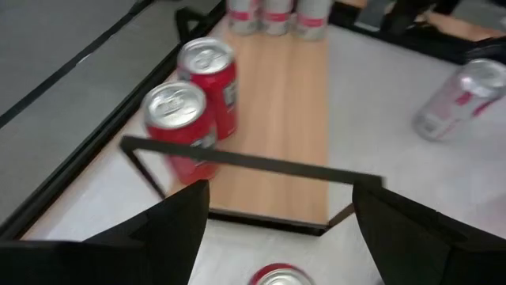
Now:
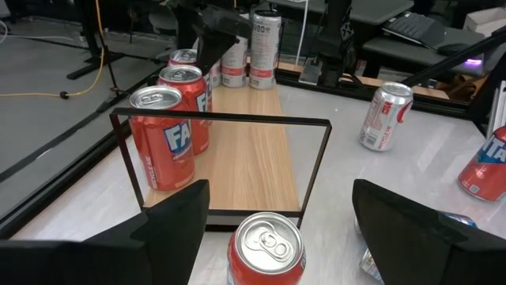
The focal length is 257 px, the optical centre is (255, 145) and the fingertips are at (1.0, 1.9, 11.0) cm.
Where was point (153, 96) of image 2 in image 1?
[172, 100]
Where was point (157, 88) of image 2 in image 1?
[177, 84]
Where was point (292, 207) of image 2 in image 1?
[320, 220]
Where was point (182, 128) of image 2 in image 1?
[203, 140]
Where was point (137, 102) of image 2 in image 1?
[154, 112]
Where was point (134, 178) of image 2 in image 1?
[147, 173]
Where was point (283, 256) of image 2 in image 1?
out of view
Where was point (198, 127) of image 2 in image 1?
[225, 116]
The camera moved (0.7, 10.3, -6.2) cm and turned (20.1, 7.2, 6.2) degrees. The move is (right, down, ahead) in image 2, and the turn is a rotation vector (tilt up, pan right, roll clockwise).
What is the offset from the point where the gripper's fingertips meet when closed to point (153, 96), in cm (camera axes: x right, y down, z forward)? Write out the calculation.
In image 1: (172, 100)
Lens distortion: small
Without the rotation = (172, 100) rotated by (-20.1, -7.2, -6.2) degrees = (134, 203)
Disparity in y = 203 - 96 = 107 px
Pixels from centre = 203 - 145 = 58 px
Depth = (focal length * move down - pixels from centre * move ahead) / disparity = (257 * 10.3 - 58 * (-6.2)) / 107 = (2647.1 - (-359.6)) / 107 = 3006.7 / 107 = 28.1 cm
Right of the camera = (x - centre x) * depth / focal length = (153 - 255) * 28.1 / 257 = -11.2 cm
Down from the camera = (y - centre y) * depth / focal length = (96 - 145) * 28.1 / 257 = -5.4 cm
From the fingertips = (right, down, depth) - fingertips = (-11.2, -5.4, 28.1) - (1.0, 1.9, 11.0) = (-12.2, -7.3, 17.1) cm
If I closed now, would that point be between the fingertips? no
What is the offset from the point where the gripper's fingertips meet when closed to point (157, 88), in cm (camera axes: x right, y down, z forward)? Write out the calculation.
In image 1: (177, 84)
Lens distortion: small
Without the rotation = (177, 84) rotated by (-20.1, -7.2, -6.2) degrees = (140, 186)
Disparity in y = 186 - 88 = 98 px
Pixels from centre = 186 - 145 = 41 px
Depth = (focal length * move down - pixels from centre * move ahead) / disparity = (257 * 10.3 - 41 * (-6.2)) / 98 = (2647.1 - (-254.2)) / 98 = 2901.3 / 98 = 29.6 cm
Right of the camera = (x - centre x) * depth / focal length = (157 - 255) * 29.6 / 257 = -11.3 cm
Down from the camera = (y - centre y) * depth / focal length = (88 - 145) * 29.6 / 257 = -6.6 cm
From the fingertips = (right, down, depth) - fingertips = (-11.3, -6.6, 29.6) - (1.0, 1.9, 11.0) = (-12.3, -8.5, 18.6) cm
If I closed now, would that point be between the fingertips? no
